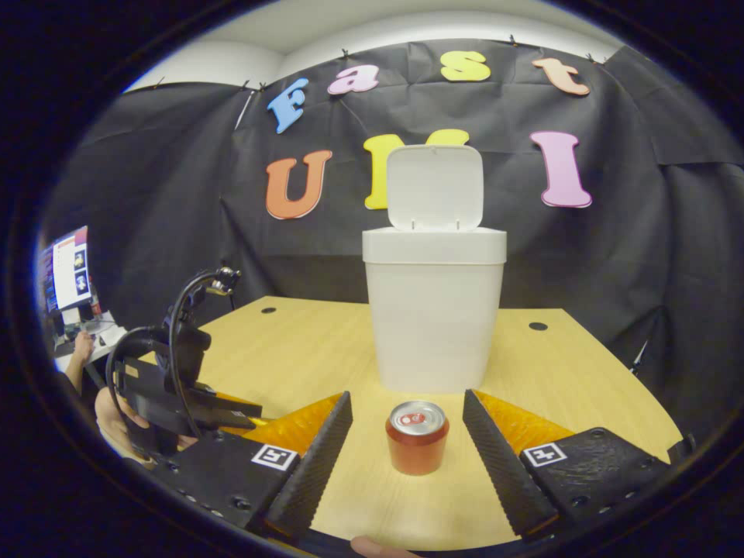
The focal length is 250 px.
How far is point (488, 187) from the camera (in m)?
0.660
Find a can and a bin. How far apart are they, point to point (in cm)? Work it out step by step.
Can: at (416, 439), depth ≈ 18.6 cm
Bin: at (435, 309), depth ≈ 33.5 cm
Gap in the image plane ≈ 12.5 cm
Depth gap = 33.5 − 18.6 = 14.9 cm
Distance = √(gap in the image plane² + depth gap²) = √(12.5² + 14.9²) = 19.4 cm
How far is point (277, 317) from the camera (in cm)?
71.3
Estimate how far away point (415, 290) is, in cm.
32.9
